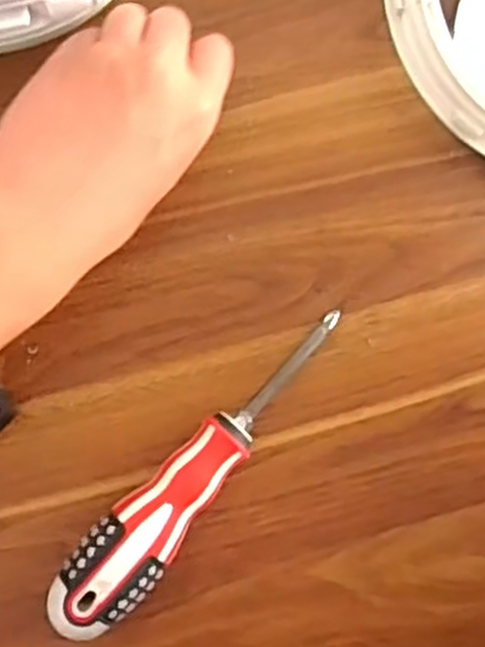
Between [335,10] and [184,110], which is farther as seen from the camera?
[335,10]

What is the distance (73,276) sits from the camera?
0.317 meters

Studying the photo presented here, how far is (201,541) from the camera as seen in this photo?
0.389m

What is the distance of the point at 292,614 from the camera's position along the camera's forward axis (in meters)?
0.385

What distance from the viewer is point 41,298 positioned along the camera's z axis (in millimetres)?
311

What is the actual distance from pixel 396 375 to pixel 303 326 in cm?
5.0

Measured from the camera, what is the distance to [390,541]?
1.293 ft

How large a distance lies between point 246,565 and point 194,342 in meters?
0.107

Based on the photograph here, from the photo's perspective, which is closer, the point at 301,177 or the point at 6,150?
the point at 6,150

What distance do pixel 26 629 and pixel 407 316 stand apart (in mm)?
234

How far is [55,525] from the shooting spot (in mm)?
378

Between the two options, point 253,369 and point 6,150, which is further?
point 253,369

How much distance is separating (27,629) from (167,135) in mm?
235

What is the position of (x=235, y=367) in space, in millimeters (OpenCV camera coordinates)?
(-4, 21, 392)

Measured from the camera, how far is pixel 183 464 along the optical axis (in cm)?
36.4

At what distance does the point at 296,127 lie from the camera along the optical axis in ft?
1.335

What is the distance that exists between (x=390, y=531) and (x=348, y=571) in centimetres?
2.7

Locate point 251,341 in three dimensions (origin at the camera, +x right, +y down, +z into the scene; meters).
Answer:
(0.004, 0.008, 0.395)

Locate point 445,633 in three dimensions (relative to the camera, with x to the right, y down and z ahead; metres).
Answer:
(0.093, 0.142, 0.397)

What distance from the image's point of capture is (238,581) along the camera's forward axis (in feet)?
1.272

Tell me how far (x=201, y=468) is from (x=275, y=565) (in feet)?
0.206
